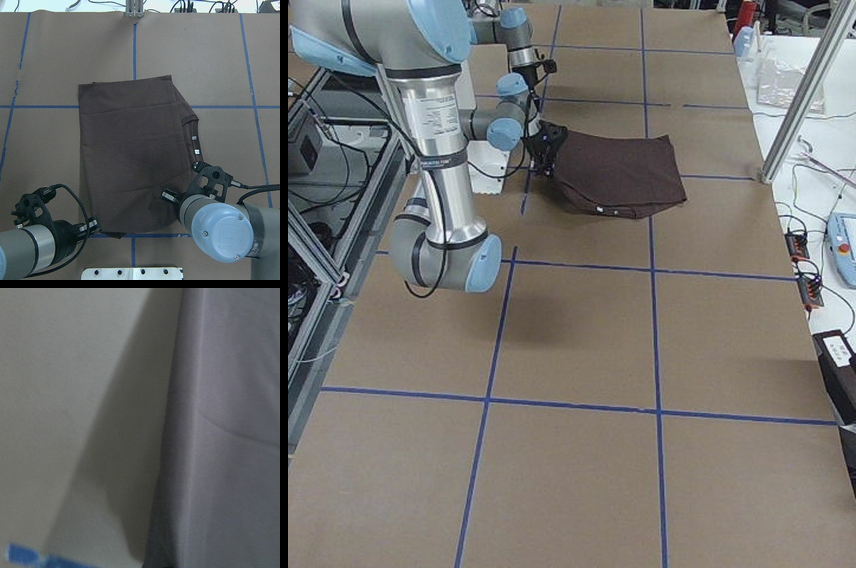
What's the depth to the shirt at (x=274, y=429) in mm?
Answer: That's 277mm.
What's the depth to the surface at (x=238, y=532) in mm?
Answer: That's 244mm.
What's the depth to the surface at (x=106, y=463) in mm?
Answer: That's 219mm.
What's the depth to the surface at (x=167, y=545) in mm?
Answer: That's 177mm.
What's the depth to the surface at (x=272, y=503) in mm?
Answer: That's 261mm.
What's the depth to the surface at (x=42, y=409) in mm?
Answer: That's 203mm.
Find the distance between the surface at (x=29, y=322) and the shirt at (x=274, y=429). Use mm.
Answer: About 223mm, straight-line.
